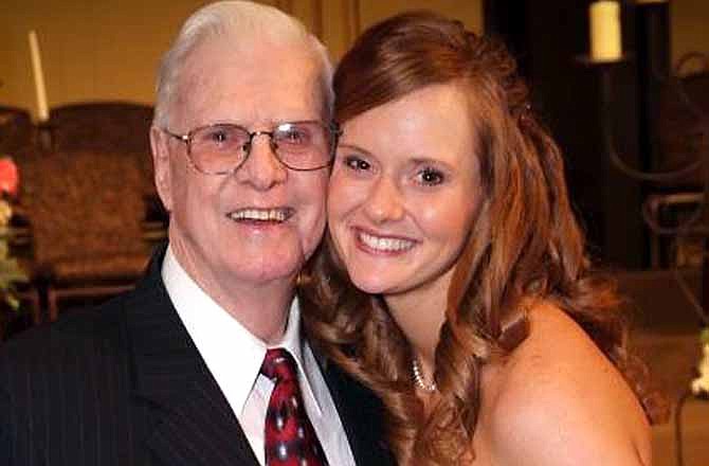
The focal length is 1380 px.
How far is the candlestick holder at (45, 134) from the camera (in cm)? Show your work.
Opposite edges: (41, 120), (46, 151)
Physical span ≈ 16.5 cm
Span in the image = √((46 − 41)² + (151 − 120)²) = 31 px
Depth = focal length × physical span ÷ span in the image = 1380 × 16.5 ÷ 31 = 734.5 cm
